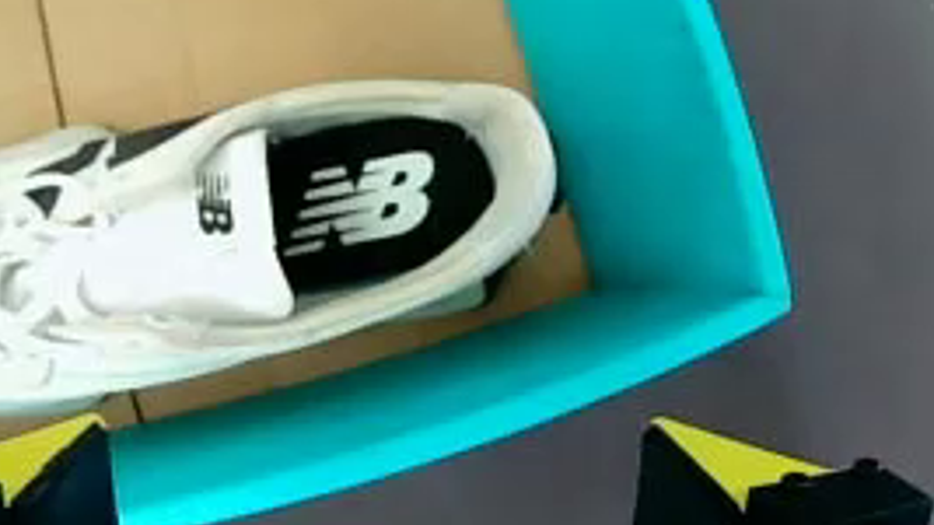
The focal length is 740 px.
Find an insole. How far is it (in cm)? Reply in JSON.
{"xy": [372, 194], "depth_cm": 27.3}
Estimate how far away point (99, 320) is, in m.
0.211
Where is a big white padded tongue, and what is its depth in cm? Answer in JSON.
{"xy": [183, 250], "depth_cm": 20.4}
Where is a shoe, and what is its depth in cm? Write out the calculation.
Location: (92, 264)
Edges: (172, 127), (207, 373)
Size in pixels = √((207 − 172)² + (373 − 127)²) = 248 px
Physical size ≈ 7.3 cm
Distance from the camera = focal length × physical size / size in pixels = 740 × 7.3 / 248 = 21.8 cm
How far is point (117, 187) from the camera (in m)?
0.213
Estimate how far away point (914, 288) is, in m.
0.351
